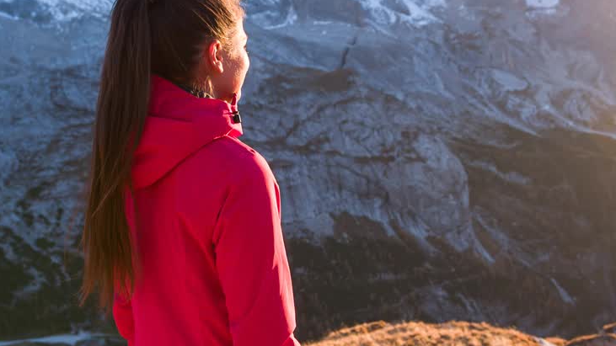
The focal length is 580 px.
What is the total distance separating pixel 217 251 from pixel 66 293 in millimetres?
68837

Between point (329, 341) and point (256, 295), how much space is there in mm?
12633

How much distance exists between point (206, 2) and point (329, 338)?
46.7 feet

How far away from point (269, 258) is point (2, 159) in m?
93.0

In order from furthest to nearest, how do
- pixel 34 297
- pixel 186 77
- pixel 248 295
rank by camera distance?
pixel 34 297 > pixel 186 77 > pixel 248 295

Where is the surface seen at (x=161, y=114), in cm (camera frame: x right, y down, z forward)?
(-45, -18, 187)

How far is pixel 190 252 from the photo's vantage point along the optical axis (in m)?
1.77

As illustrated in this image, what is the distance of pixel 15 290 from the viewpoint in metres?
63.1

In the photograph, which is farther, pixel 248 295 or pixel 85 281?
pixel 85 281

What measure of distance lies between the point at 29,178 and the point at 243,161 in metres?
87.7

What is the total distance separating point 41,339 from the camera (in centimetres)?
5514

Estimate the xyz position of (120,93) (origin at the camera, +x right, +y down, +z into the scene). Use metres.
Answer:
(-0.59, -0.25, 1.91)

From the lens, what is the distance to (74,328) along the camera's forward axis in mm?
58547

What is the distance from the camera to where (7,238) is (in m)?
69.7

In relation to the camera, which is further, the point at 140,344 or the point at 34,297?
the point at 34,297

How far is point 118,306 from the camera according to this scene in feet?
7.43

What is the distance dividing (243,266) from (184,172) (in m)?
0.34

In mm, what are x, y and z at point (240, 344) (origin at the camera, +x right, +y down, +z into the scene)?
(-192, 497, 1650)

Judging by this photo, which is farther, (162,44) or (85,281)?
(85,281)

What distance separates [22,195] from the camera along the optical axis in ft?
255

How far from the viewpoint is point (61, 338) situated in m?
56.0

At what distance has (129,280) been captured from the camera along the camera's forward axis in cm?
200

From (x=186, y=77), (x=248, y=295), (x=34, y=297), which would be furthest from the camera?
(x=34, y=297)
